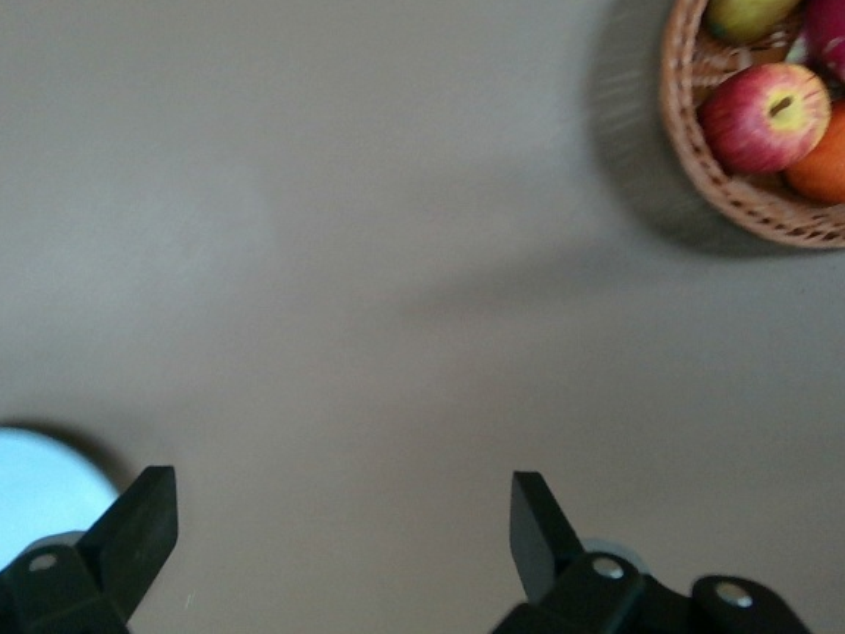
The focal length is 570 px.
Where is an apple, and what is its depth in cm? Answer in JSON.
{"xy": [762, 121], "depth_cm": 35.9}
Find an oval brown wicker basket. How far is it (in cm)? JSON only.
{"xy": [778, 222], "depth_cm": 37.8}
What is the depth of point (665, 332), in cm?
45.1
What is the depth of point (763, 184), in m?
0.42
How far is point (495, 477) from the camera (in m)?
0.46
